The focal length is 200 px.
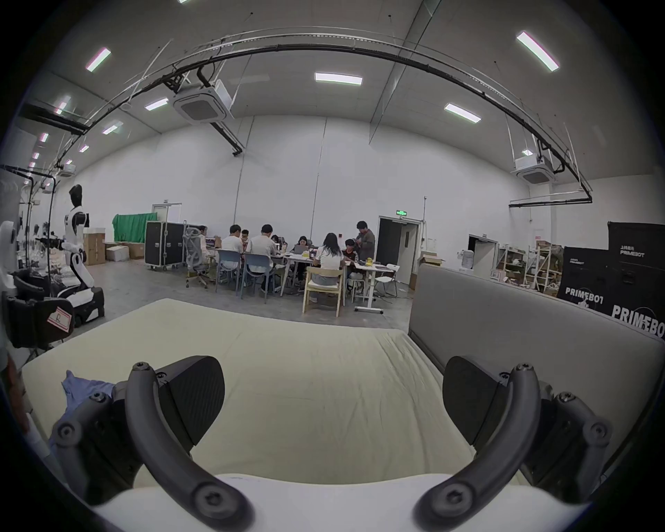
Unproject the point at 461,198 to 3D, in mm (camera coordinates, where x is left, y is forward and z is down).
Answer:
(-4849, 6099, -2555)

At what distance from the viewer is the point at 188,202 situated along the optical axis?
5.556m

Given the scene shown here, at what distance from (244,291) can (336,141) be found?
538.3 cm

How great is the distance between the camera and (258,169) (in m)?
5.614

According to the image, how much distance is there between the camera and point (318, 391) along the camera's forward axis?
0.673m

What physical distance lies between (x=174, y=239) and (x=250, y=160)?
3441mm

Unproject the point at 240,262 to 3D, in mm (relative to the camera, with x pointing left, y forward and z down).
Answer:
(1622, 3256, -70)

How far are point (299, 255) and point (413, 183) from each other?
4626 millimetres

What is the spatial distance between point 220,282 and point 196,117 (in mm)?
3534

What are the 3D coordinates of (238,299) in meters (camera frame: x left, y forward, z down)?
(1.602, 3.078, 0.563)

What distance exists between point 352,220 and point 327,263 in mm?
3439

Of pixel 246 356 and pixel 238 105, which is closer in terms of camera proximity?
pixel 246 356

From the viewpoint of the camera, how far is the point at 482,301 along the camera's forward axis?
0.640 m

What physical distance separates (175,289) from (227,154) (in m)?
5.032

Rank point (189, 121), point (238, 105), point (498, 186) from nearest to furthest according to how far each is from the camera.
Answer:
point (189, 121) → point (238, 105) → point (498, 186)

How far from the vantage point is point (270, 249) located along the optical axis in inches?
122.26

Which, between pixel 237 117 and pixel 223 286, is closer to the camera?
pixel 223 286

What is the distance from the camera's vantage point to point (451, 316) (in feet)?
2.757

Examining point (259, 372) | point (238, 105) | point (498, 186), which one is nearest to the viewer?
point (259, 372)

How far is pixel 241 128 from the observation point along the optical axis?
17.621 ft

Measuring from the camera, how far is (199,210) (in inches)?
221.76

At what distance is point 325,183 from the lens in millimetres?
5795

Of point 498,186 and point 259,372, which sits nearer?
point 259,372
